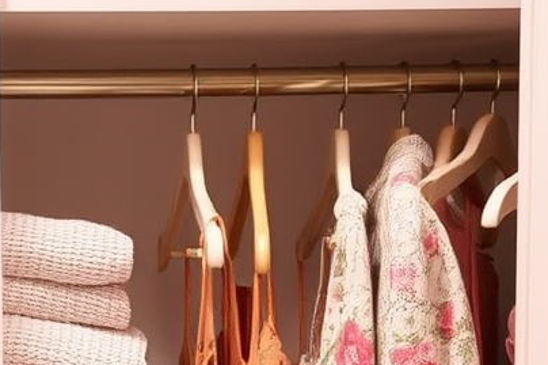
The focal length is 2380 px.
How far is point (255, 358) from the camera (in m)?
2.387
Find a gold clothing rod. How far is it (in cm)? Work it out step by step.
Position in the image: (269, 79)
Opposite edges: (3, 87), (518, 75)
Size in pixels = √((518 − 3)² + (87 − 75)²) = 515 px
Physical size ≈ 53.9 cm
Distance from the camera = focal length × physical size ÷ size in pixels = 2380 × 53.9 ÷ 515 = 249.1 cm
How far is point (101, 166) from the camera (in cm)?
276.8
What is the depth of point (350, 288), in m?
2.282
